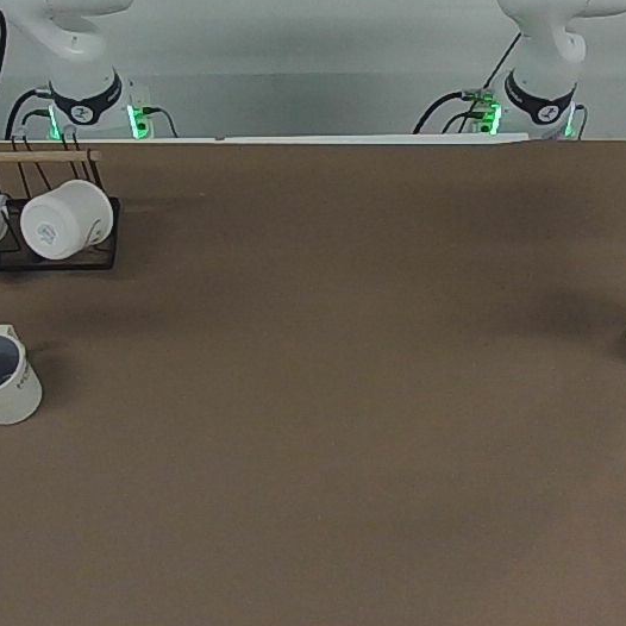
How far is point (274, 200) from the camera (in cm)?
117.3
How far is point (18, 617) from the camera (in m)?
0.80
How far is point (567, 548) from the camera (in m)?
0.86
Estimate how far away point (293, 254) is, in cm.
110.9
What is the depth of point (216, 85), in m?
1.91
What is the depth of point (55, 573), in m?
0.83
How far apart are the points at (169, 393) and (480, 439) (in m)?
0.41
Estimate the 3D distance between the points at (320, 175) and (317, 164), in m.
0.02
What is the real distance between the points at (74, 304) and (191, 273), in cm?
17.1
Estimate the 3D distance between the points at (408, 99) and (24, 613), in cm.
154.7
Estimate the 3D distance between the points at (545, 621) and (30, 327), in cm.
75.6
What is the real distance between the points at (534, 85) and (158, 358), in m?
0.79
